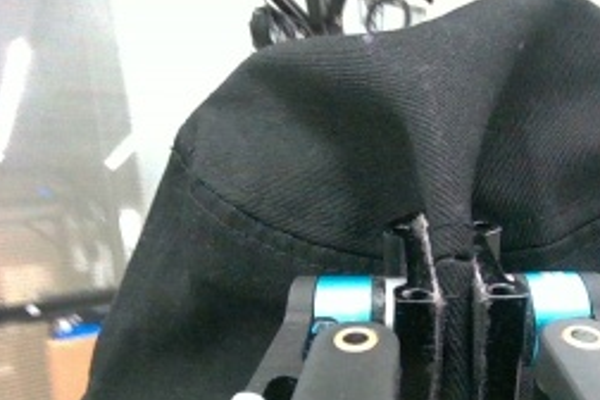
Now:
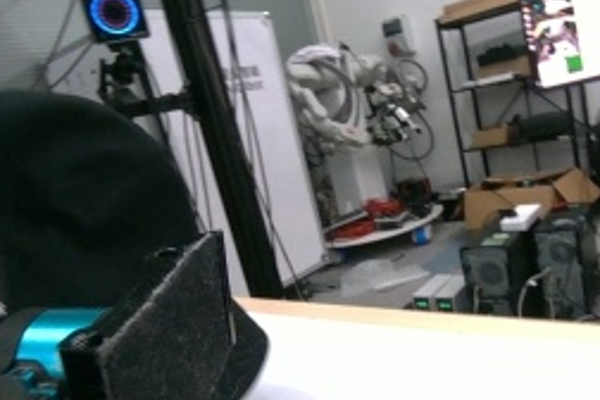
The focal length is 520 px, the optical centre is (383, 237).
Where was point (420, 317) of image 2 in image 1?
out of view
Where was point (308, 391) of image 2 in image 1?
out of view
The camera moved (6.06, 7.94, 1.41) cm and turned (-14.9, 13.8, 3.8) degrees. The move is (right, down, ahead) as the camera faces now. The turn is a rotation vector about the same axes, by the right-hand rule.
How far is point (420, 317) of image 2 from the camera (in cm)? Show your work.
Match in image 1: out of view, so can't triangulate
Depth by eye ~ 57.1 cm
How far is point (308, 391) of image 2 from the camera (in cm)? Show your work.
Match in image 1: out of view, so can't triangulate
Depth by eye ~ 46.9 cm
